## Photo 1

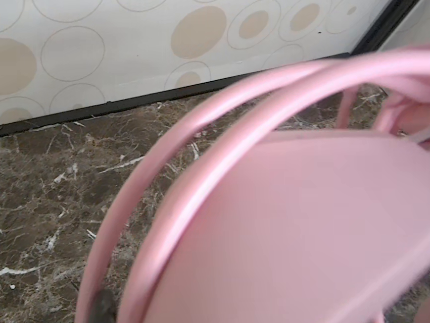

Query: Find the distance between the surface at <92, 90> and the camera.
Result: roughly 55.6 centimeters
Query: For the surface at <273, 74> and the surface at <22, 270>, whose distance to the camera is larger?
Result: the surface at <22, 270>
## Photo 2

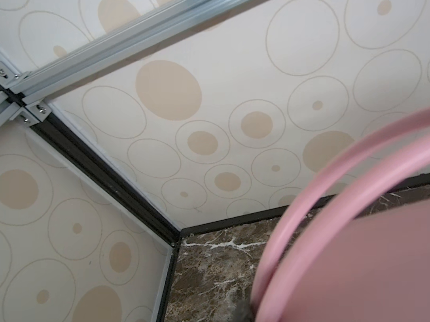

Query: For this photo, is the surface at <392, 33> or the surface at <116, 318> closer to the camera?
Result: the surface at <392, 33>
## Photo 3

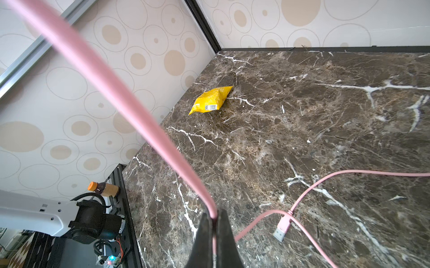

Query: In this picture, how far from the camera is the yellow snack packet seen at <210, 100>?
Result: roughly 47.5 centimeters
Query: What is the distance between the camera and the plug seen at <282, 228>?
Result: roughly 25.7 centimeters
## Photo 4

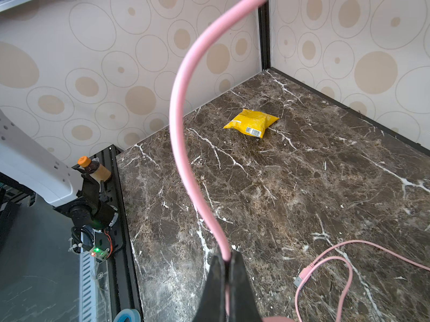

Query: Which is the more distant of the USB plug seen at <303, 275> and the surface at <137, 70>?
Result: the surface at <137, 70>
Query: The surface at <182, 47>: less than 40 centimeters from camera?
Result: no
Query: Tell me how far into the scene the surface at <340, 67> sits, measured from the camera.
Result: roughly 52.2 centimeters
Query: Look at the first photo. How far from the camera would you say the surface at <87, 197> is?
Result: roughly 47.3 centimeters
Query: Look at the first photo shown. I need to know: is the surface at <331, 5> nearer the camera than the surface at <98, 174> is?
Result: no
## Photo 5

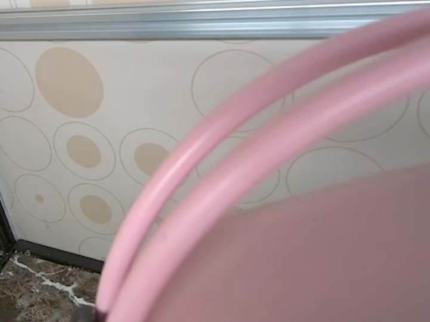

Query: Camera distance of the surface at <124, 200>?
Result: roughly 62.7 centimeters
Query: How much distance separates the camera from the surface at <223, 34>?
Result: roughly 40.6 centimeters
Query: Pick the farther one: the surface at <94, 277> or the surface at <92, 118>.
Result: the surface at <94, 277>
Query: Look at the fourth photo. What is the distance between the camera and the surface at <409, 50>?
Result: roughly 36.6 centimeters
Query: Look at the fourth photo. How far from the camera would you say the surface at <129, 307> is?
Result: roughly 39.0 centimeters
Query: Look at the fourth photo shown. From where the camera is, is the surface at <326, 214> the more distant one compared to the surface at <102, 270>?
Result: no
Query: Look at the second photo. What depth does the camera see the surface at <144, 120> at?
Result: roughly 50.6 centimeters
